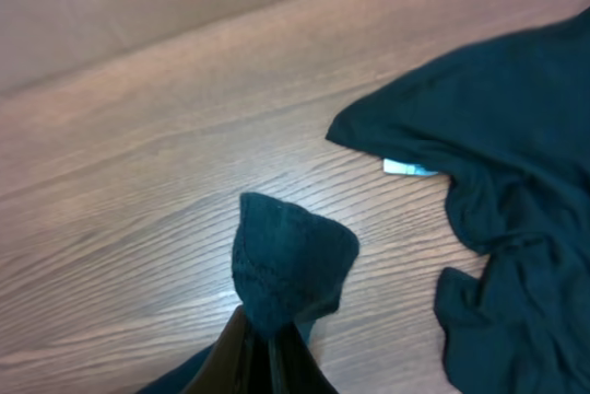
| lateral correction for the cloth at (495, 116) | right by 26.9 cm |
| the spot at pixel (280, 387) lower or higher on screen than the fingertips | lower |
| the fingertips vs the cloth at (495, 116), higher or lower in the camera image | lower |
